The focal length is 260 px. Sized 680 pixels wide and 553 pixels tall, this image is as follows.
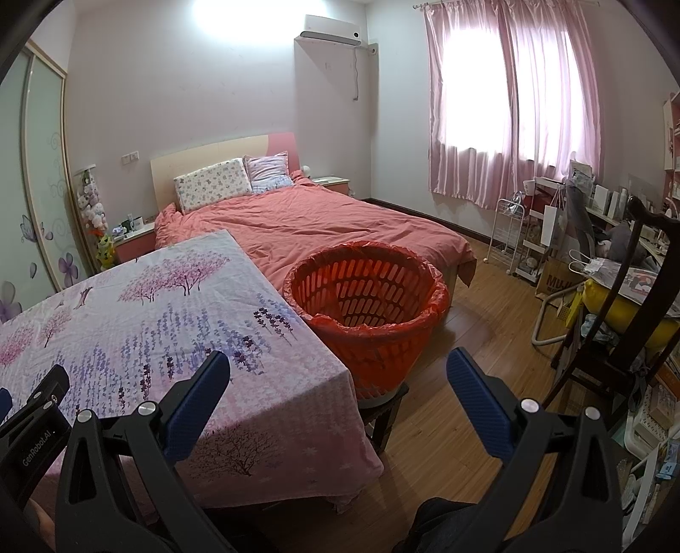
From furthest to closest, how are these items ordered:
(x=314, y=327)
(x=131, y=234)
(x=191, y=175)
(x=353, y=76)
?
(x=353, y=76) > (x=191, y=175) > (x=131, y=234) > (x=314, y=327)

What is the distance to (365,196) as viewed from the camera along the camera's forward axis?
340.1 centimetres

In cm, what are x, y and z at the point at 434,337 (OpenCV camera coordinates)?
(49.8, 31.3, 129.3)

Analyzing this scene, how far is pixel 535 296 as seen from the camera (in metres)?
1.506

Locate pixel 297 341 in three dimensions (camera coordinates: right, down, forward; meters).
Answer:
(-0.050, 0.075, 0.299)

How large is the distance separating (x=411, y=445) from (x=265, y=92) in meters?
2.974

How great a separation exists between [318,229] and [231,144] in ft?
5.005

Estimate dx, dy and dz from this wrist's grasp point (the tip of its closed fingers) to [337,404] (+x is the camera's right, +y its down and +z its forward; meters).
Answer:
(-0.004, 0.100, 0.131)

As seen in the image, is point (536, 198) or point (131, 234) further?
point (131, 234)

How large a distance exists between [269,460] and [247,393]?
88mm

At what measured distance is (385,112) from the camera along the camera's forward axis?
2.718 metres

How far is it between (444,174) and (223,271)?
255.8cm

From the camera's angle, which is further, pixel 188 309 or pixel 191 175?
pixel 191 175

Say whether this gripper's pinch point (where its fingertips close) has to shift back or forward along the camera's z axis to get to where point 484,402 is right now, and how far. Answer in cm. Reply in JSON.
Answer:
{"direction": "back", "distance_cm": 5.7}

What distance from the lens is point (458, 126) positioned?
2048mm

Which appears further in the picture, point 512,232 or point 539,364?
point 512,232

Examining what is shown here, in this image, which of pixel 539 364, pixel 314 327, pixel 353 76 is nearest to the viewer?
pixel 314 327

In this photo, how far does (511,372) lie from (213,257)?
131.1 centimetres

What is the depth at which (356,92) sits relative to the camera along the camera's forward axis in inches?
103.88

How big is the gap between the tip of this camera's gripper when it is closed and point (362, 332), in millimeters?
199

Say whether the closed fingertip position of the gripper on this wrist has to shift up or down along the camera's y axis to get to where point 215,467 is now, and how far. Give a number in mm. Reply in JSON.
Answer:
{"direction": "down", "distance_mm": 156}

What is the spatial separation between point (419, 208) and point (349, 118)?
1384 mm

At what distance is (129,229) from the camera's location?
169.9 centimetres

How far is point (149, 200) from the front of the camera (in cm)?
186.3

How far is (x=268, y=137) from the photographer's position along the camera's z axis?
2268 mm

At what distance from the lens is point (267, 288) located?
15.66 inches

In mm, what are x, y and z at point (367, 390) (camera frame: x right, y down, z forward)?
(45, 187, 406)
